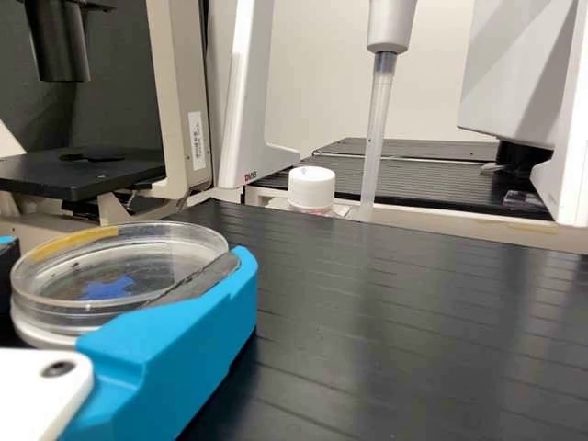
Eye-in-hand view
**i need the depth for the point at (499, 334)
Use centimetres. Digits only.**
17

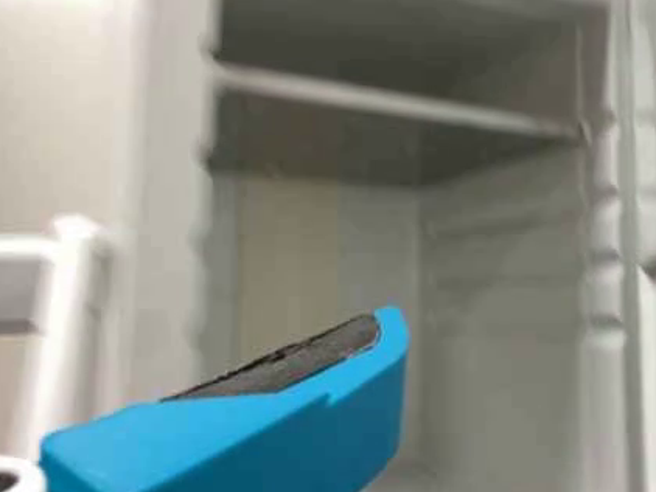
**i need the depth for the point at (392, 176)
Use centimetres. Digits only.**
64

